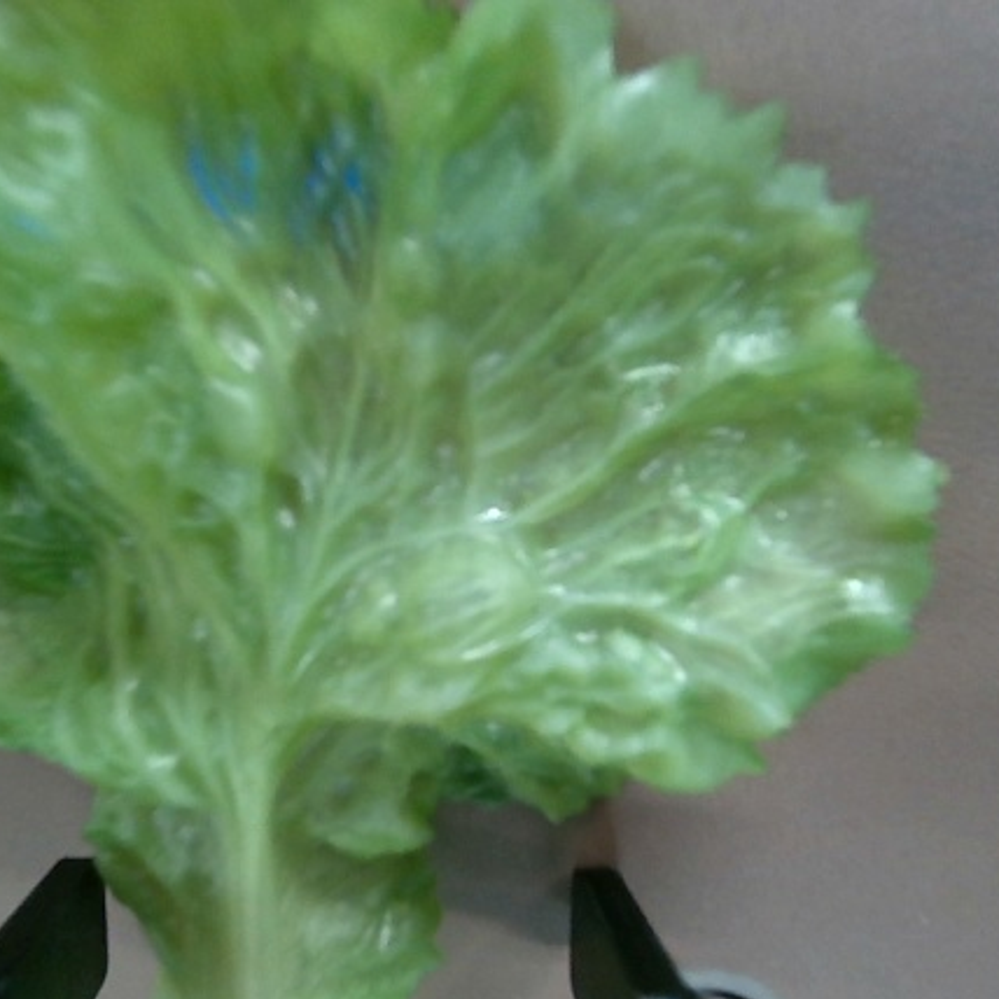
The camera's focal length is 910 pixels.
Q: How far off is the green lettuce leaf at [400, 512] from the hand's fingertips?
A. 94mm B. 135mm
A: A
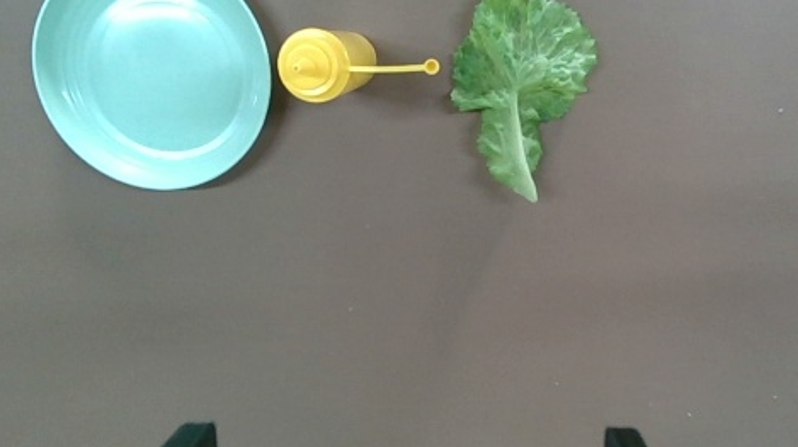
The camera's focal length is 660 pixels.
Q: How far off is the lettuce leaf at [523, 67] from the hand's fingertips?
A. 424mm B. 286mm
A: A
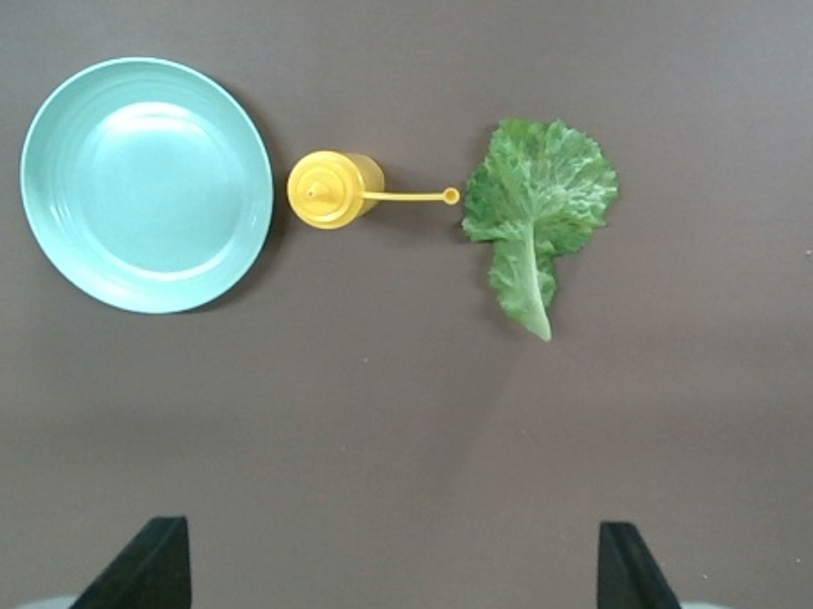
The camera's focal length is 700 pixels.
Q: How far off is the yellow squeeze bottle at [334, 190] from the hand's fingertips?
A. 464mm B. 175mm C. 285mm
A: C
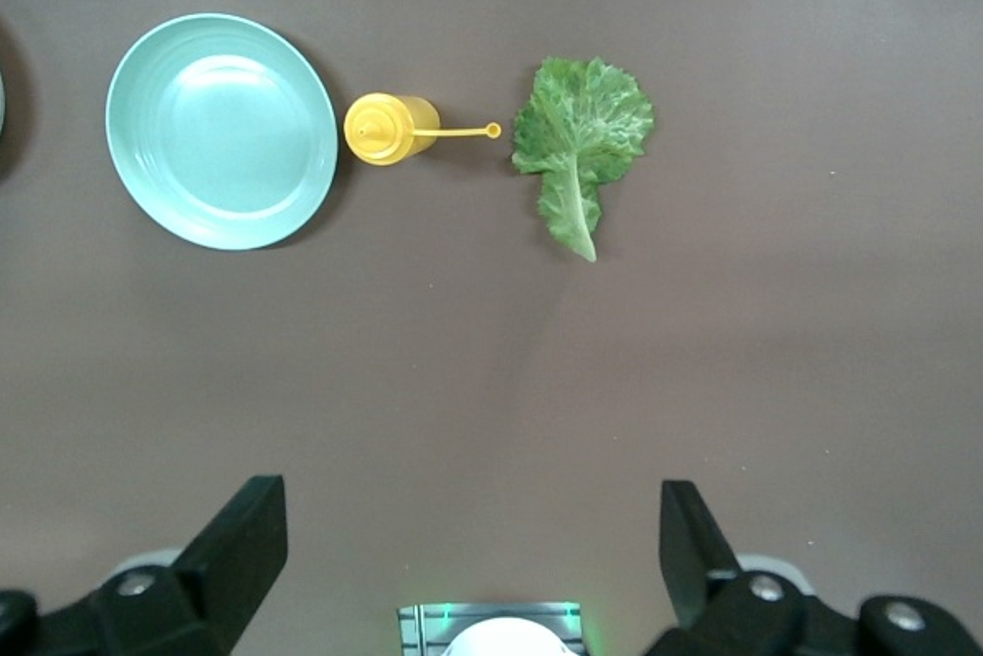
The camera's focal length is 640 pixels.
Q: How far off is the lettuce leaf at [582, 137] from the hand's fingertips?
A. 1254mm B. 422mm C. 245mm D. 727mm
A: B
